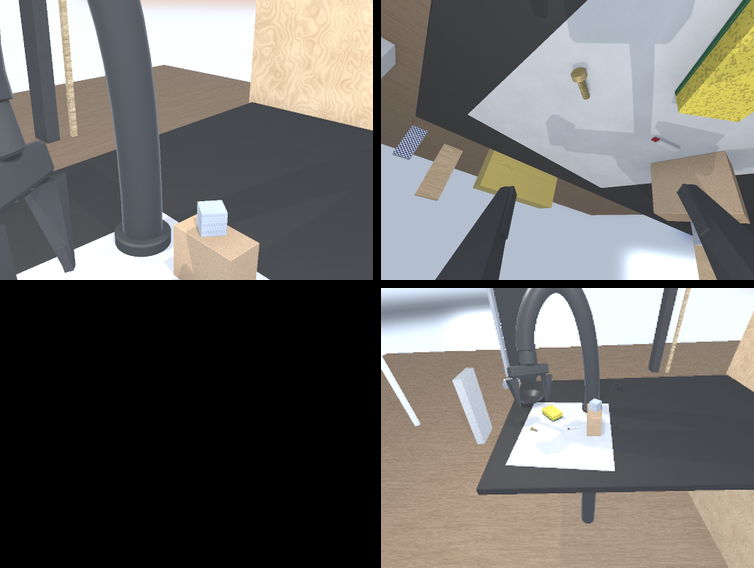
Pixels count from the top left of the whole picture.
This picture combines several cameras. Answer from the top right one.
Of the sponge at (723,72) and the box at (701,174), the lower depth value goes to the sponge.
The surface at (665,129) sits 23.7 cm from the camera.
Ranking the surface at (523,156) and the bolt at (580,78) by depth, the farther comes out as the surface at (523,156).
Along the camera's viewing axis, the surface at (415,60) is 146.8 cm out.
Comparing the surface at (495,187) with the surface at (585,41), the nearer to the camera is the surface at (585,41).
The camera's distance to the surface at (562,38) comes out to 15.6 cm.
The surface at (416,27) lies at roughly 121.6 cm from the camera.
